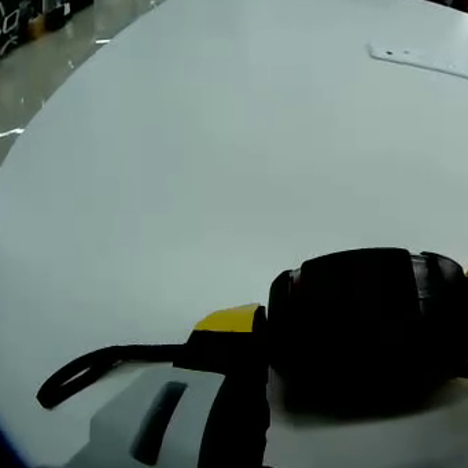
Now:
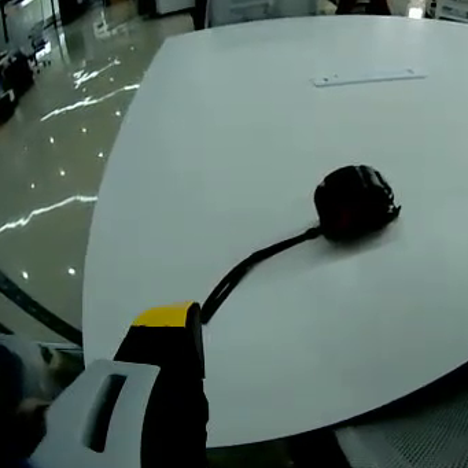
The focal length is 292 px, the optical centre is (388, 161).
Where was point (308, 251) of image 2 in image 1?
hidden
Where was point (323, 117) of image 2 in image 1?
[355, 101]
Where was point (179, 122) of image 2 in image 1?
[151, 56]
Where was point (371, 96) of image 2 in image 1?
[443, 94]
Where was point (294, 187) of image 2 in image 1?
[242, 221]
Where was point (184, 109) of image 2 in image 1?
[170, 41]
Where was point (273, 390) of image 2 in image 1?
out of view
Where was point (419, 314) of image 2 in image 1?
out of view
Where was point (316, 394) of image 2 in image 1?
out of view
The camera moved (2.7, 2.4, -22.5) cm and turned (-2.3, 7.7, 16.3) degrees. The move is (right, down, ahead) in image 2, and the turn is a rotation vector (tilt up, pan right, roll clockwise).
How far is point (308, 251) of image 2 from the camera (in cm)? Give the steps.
Same point in image 1: hidden, so can't triangulate
Depth by eye ≈ 31.5 cm
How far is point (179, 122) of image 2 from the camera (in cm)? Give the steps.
Same point in image 1: (151, 56)
Lens distortion: too large to triangulate
Depth by eye ≈ 44.1 cm
